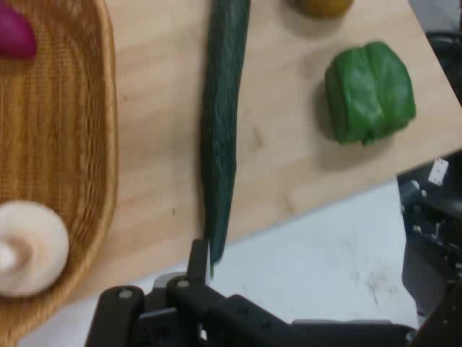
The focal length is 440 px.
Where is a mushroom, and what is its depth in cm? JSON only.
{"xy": [28, 249], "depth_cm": 34.9}
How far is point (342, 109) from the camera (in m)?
0.375
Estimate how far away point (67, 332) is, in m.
0.398
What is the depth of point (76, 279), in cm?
34.7
